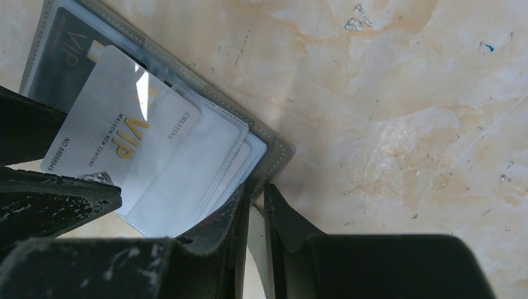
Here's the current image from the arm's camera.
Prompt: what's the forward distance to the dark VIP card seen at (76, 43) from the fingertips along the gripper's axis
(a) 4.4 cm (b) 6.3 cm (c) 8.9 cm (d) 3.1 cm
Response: (b)

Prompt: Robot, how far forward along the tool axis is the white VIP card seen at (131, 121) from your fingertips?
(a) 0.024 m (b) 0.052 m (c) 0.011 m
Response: (a)

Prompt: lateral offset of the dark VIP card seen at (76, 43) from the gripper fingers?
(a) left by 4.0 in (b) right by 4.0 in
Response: (a)

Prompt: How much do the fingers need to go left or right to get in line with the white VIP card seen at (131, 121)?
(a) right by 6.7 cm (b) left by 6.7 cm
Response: (b)

